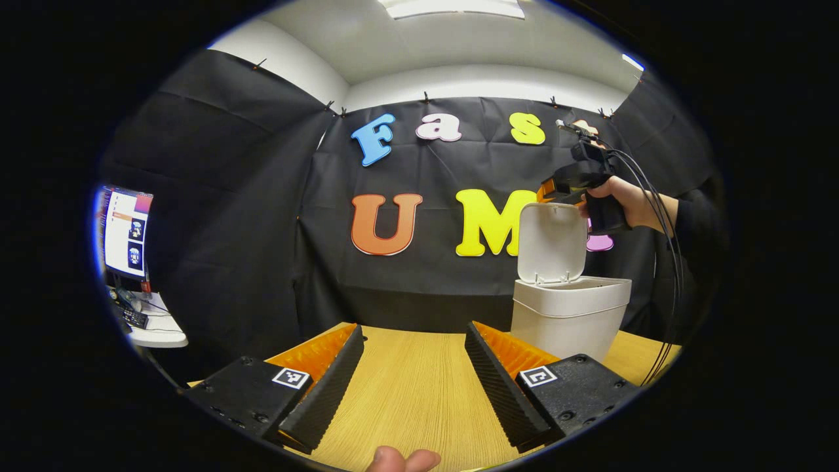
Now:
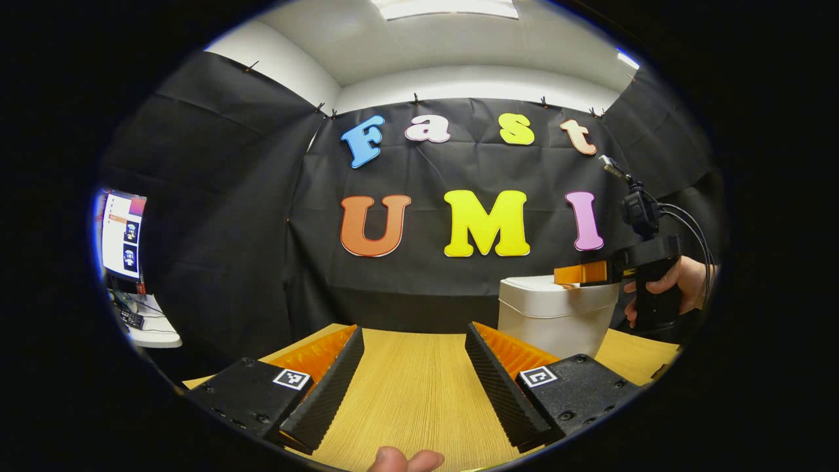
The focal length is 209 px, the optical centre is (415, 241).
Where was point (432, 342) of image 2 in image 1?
[442, 341]
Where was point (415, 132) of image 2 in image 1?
[426, 131]
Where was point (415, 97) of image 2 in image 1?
[426, 96]
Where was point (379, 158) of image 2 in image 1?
[389, 156]
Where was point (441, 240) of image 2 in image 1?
[453, 239]
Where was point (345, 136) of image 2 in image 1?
[355, 134]
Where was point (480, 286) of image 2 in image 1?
[491, 286]
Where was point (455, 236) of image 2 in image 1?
[467, 236]
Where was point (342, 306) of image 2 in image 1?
[352, 305]
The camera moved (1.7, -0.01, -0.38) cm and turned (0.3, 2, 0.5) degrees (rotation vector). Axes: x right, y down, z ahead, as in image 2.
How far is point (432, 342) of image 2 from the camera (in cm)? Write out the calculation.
Match in image 1: (442, 341)
Lens distortion: too large to triangulate
Depth ≈ 60.7 cm
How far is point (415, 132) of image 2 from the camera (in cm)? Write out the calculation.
Match in image 1: (426, 131)
Lens distortion: too large to triangulate
Depth ≈ 90.4 cm
